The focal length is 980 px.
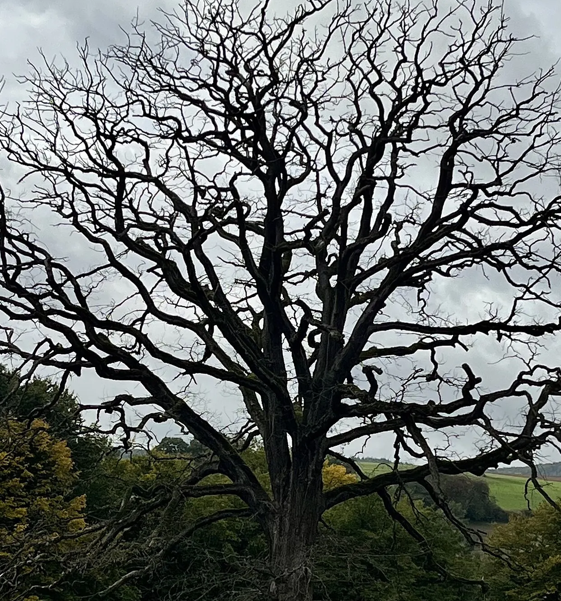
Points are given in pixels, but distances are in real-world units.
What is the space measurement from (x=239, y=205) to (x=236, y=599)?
815 cm

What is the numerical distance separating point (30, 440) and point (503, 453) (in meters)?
9.66

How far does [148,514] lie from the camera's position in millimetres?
20999

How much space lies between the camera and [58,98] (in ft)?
68.6

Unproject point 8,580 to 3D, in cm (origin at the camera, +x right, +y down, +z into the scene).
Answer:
(-526, 542, 1888)

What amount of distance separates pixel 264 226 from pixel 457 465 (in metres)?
6.50

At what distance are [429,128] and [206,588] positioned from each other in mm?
10925

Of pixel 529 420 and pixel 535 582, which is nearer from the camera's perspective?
pixel 529 420

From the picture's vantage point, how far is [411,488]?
56141mm

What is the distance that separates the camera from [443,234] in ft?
69.9

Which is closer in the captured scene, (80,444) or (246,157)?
(246,157)

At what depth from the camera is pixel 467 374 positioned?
2034 cm

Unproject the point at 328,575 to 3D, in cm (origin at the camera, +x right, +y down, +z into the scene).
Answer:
(111, 637, 2249)

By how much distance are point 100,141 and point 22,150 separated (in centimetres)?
160

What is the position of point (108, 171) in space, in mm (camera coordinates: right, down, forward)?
(-3578, -2681, 20574)

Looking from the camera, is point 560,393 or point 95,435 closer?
point 560,393

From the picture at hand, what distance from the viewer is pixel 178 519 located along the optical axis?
2387 cm

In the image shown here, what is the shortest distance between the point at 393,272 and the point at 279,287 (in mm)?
2574

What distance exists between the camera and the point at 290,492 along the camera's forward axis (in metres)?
21.0

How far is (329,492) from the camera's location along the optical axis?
71.3 feet

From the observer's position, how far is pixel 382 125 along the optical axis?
21.6 meters
